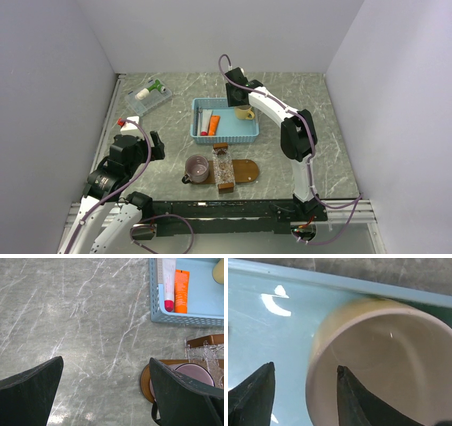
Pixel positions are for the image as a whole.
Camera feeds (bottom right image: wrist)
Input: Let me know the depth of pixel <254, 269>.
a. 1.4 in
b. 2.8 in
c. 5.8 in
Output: c
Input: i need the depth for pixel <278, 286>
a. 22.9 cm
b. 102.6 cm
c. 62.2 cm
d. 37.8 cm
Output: a
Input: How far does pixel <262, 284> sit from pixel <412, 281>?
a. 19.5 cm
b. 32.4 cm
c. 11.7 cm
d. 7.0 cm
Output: c
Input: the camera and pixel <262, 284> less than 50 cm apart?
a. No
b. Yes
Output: b
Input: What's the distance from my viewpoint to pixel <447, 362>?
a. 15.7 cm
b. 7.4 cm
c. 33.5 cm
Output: a
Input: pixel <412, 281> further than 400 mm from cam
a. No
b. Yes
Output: a
